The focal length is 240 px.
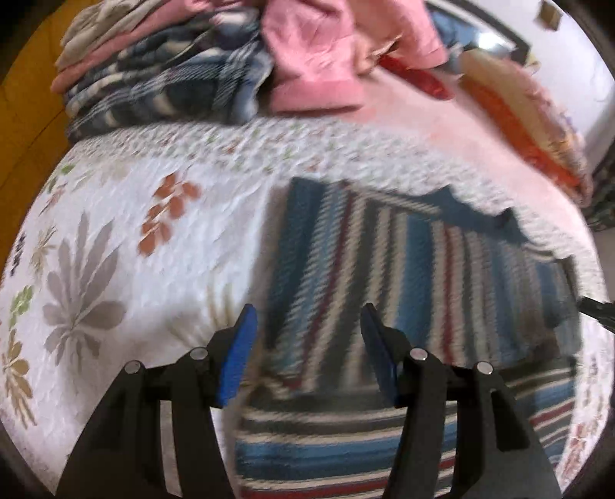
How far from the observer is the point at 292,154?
258mm

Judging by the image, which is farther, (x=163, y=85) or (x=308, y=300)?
(x=163, y=85)

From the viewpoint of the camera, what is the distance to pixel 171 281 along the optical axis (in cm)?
17.4

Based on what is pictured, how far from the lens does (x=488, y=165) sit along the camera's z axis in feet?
1.17

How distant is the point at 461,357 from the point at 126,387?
0.21 meters

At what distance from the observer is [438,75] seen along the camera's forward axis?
0.68 metres

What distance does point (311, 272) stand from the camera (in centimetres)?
17.6

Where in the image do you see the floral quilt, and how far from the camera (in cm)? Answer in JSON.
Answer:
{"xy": [135, 292], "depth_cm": 16.4}

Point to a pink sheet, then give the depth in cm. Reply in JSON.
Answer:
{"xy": [442, 127], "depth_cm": 39.1}

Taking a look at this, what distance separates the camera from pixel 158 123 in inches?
10.43

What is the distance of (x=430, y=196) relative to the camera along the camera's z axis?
9.68 inches

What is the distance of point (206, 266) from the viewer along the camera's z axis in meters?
0.19

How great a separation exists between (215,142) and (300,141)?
0.11 m

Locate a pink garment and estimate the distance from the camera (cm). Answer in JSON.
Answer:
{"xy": [315, 58], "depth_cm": 28.0}

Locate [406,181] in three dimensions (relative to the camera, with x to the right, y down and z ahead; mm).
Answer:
(120, -87, 264)

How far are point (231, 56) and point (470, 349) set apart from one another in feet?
1.37

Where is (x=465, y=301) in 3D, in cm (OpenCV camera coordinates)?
(13.9, 4.3, 17.4)

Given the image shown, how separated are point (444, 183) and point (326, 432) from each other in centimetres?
31.9

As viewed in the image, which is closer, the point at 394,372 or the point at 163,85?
the point at 394,372

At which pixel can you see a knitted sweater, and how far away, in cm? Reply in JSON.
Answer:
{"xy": [384, 269], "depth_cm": 18.4}

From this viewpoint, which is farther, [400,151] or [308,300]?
[400,151]
